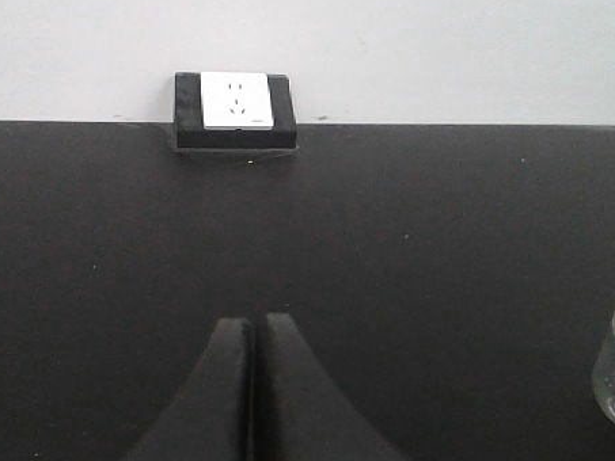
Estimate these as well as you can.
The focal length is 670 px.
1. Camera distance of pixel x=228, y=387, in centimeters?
Maybe 9.1 centimeters.
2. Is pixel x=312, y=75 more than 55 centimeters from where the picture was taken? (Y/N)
Y
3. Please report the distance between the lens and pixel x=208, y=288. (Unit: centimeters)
55.0 centimeters.
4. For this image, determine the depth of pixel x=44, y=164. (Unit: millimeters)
Roughly 715 millimeters from the viewpoint.
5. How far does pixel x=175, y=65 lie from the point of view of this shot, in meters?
I'd estimate 0.830 meters.
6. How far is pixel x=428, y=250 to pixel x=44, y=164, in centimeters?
Straight line: 41.9 centimeters.
